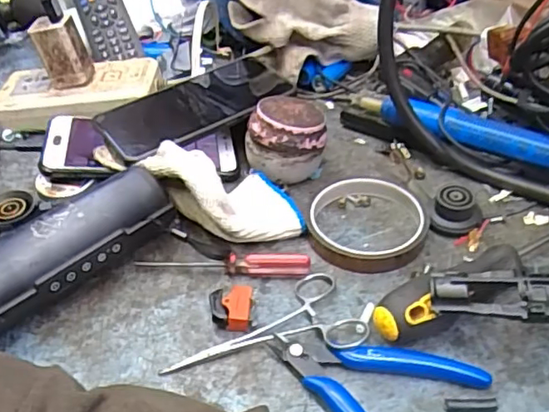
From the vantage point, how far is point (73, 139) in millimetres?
481

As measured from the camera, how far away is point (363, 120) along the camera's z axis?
0.523 metres

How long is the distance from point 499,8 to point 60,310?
48.4cm

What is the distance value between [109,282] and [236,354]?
0.365 ft

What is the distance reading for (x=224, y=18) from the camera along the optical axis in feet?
1.989

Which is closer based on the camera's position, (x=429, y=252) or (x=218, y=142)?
(x=429, y=252)

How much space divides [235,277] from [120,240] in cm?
8.2

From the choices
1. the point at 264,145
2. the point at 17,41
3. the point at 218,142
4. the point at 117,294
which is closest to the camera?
the point at 117,294

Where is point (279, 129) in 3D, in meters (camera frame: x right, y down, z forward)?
(0.004, -0.057, 0.436)

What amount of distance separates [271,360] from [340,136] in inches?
9.59

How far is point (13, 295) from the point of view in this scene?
0.350m

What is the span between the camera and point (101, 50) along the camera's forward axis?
603 mm

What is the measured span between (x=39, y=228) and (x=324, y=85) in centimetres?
30.9

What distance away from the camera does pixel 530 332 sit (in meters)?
0.359

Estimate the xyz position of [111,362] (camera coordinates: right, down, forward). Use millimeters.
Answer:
(-100, 96, 356)

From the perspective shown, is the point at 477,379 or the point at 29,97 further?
the point at 29,97

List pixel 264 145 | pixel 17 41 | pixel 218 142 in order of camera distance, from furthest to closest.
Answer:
pixel 17 41 → pixel 218 142 → pixel 264 145

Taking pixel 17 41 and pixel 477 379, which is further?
pixel 17 41

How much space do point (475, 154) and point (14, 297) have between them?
1.174ft

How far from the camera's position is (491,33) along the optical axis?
52.4 centimetres

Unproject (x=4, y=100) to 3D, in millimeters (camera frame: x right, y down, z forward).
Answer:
(-246, -97, 527)

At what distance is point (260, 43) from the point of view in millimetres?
562

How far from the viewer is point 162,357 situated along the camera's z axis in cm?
35.6
